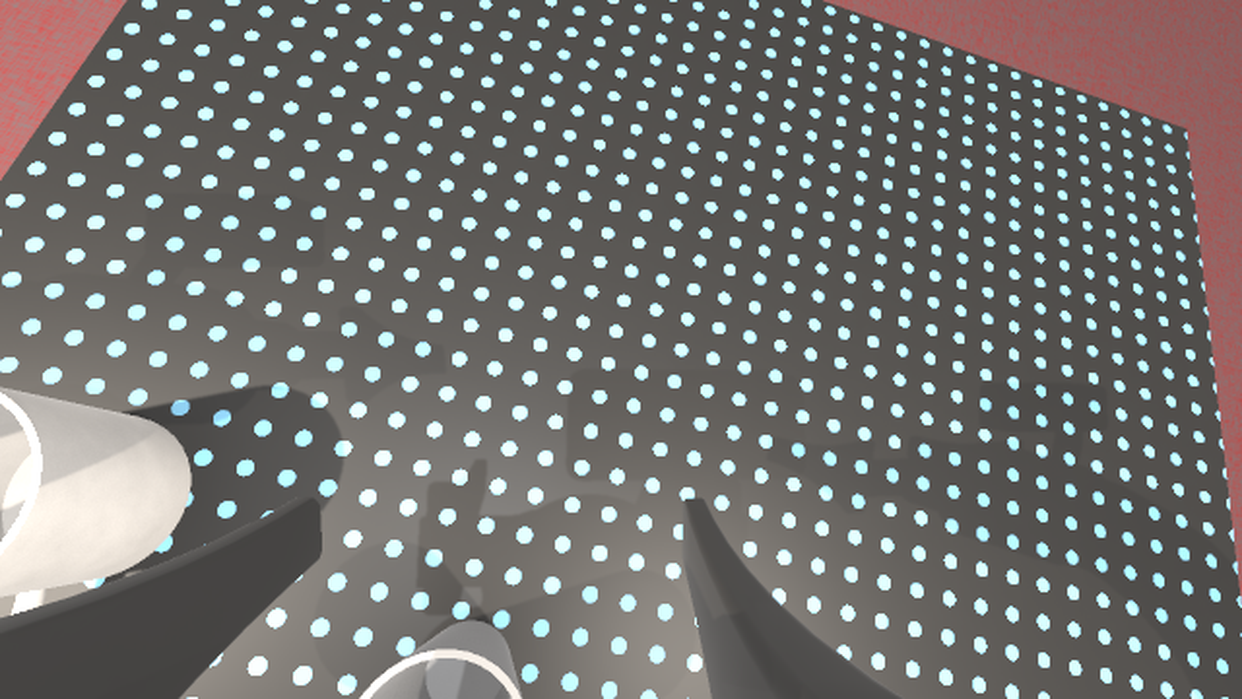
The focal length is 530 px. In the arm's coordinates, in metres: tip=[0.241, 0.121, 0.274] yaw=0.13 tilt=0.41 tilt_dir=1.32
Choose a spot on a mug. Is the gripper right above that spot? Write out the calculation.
Mug: at (80, 494)
Going straight down, the gripper lands at: (519, 510)
Gap right in the image: about -0.186 m
Gap up in the image: about 0.007 m
Image right, in the arm's axes = (cos(yaw), sin(yaw)) = (cos(0.13), sin(0.13)) = (0.992, 0.130)
Image up, in the arm's axes = (-sin(yaw), cos(yaw)) = (-0.130, 0.992)
Move = gap right * image right + gap up * image up = -0.186 * (0.992, 0.130) + 0.007 * (-0.130, 0.992) = (-0.185, -0.017) m
Target = tip + move = (0.241, 0.121) + (-0.185, -0.017) = (0.056, 0.104) m
Distance to move = sqrt((-0.185)^2 + (-0.017)^2) = 0.186 m
Lined up (within 0.02 m)? 0.186 >= 0.02, so no
